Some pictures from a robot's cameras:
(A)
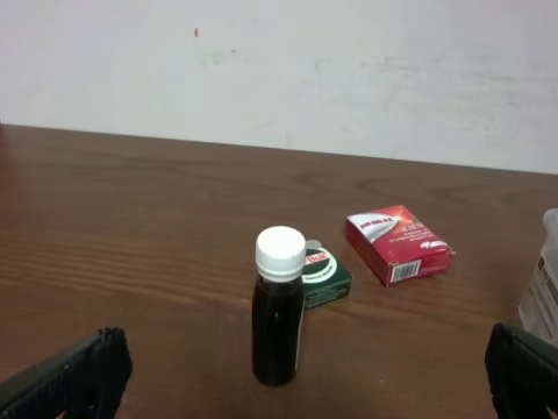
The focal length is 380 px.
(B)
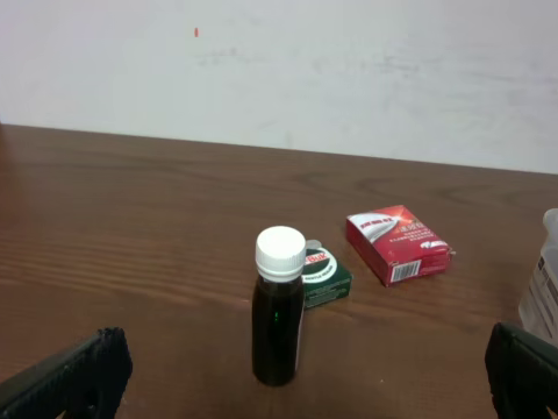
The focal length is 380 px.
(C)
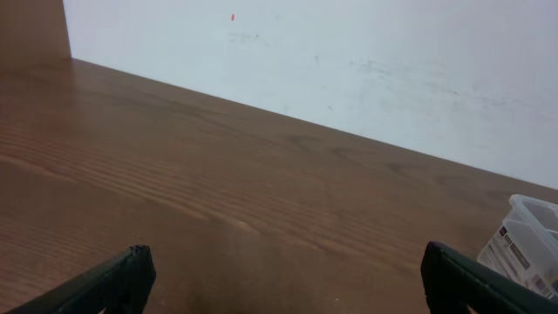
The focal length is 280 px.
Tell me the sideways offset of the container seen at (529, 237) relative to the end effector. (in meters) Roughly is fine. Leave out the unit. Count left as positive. -0.26
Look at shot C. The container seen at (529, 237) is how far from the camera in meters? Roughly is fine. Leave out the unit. 0.29
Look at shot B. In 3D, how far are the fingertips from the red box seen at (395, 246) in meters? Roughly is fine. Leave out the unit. 0.28
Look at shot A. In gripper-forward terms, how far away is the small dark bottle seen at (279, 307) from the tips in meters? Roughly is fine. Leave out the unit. 0.10
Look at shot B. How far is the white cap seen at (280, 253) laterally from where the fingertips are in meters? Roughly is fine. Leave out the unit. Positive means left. 0.01
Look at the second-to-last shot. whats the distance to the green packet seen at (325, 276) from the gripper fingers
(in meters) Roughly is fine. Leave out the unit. 0.23
